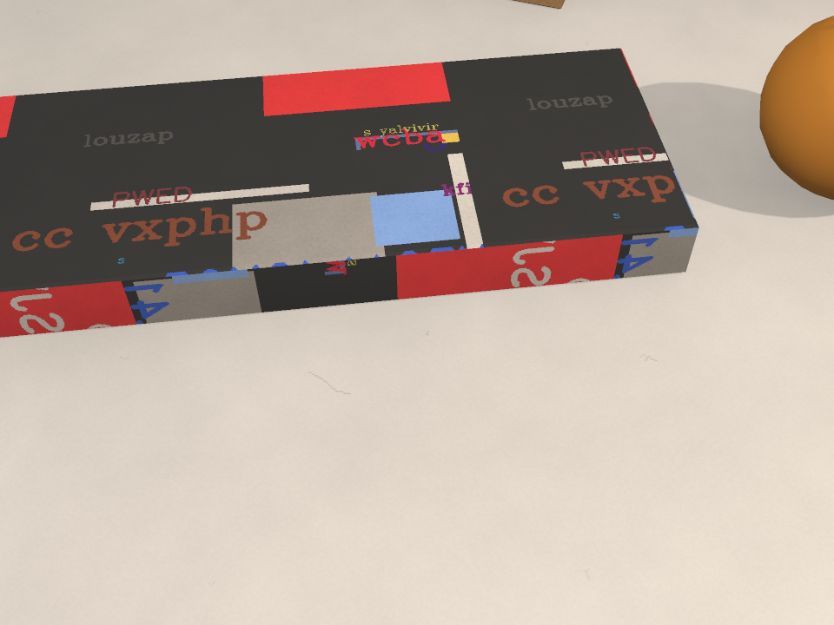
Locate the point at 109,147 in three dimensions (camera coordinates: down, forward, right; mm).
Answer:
(-52, 305, -96)

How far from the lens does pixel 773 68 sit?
0.999ft

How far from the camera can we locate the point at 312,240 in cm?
27.8

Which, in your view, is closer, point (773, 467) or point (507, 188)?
point (773, 467)

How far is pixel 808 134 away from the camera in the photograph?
0.29 meters

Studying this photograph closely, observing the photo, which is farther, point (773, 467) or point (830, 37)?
point (830, 37)

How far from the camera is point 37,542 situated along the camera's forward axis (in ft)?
0.79

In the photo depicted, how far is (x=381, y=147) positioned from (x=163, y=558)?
0.14 m

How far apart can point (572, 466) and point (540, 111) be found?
122 mm

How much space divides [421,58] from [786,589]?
0.23 meters

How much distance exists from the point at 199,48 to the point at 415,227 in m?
0.15

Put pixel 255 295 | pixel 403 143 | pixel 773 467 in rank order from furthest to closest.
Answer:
pixel 403 143, pixel 255 295, pixel 773 467

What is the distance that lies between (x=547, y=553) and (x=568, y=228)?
9.4cm

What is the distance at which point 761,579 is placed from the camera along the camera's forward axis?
23.3cm

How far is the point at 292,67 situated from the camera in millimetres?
366

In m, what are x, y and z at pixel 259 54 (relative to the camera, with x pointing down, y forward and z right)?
(-0.099, 0.371, -0.060)

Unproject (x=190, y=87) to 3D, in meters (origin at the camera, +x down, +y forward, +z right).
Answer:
(-0.075, 0.325, -0.076)

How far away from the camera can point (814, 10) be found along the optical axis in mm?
387

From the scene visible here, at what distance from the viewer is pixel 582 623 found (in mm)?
226

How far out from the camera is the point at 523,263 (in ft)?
0.93

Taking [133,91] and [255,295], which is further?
[133,91]

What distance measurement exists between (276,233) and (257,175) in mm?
26

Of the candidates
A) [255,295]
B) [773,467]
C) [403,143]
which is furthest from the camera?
[403,143]
